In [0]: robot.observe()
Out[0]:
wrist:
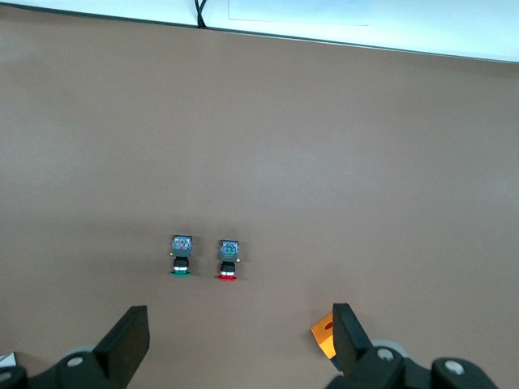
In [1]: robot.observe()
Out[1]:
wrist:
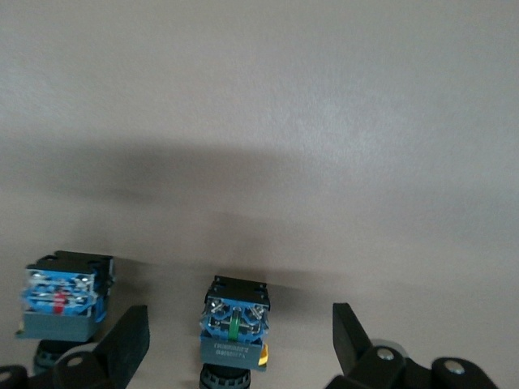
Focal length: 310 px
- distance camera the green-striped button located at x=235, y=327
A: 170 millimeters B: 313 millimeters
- A
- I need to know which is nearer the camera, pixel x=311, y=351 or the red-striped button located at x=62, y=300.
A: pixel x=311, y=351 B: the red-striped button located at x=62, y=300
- B
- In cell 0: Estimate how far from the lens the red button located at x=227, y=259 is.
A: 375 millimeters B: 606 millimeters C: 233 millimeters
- B
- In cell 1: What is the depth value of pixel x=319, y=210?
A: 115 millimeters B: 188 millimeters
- B
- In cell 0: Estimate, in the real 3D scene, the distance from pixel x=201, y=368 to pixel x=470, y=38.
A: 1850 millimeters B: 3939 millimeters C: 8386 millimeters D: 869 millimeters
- D
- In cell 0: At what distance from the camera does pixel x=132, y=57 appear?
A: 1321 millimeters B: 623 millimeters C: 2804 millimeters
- B
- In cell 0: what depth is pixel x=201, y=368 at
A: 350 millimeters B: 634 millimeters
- B
